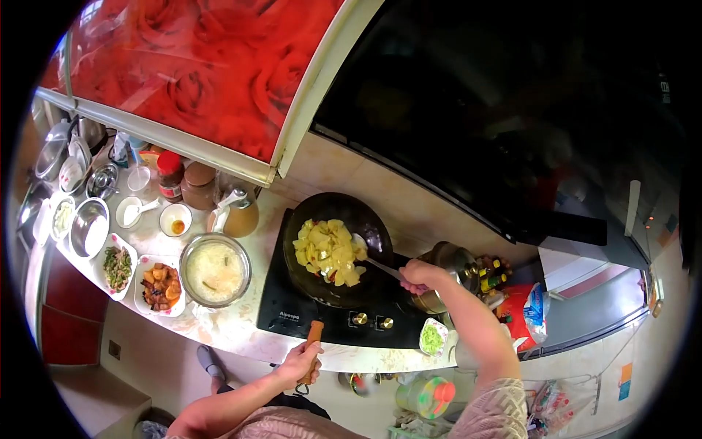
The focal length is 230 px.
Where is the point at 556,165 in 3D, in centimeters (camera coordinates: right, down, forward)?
(84.6, -22.5, 64.4)

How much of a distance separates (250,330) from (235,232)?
0.959 feet

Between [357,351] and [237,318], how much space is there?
1.255 feet

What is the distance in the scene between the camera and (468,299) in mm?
338

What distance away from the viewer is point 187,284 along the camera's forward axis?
0.453 meters

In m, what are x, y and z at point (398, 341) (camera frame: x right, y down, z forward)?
(0.178, 0.506, 0.825)

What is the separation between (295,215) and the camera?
1.896 feet

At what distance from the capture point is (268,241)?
2.205 ft

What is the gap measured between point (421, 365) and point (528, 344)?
45.6 centimetres

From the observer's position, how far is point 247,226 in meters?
0.642

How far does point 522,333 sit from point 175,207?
1.309 m

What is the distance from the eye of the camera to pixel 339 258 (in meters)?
0.654

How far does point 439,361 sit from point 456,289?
1.942 ft

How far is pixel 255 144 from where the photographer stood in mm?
175

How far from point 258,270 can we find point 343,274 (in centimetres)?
25.3

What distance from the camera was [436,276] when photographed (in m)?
0.427

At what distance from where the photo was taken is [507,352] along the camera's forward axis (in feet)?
0.798

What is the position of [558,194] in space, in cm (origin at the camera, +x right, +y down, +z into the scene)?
(88.1, -10.6, 67.2)
